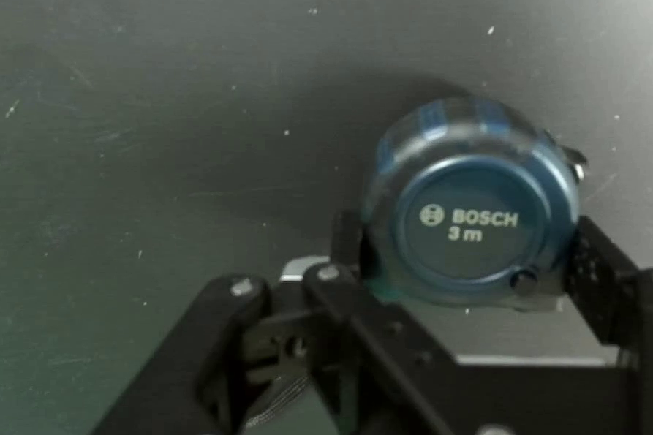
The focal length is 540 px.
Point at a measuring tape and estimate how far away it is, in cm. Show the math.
Position in the image: (472, 194)
Opposite edges: (369, 179), (574, 228)
Apparent span = √((574 - 369)² + (228 - 179)²) = 211 px
Actual span ≈ 5.7 cm
Distance from the camera = focal length × actual span / apparent span = 540 × 5.7 / 211 = 14.6 cm
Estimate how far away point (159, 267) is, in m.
0.20
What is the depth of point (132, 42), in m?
0.17
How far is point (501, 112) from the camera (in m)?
0.14
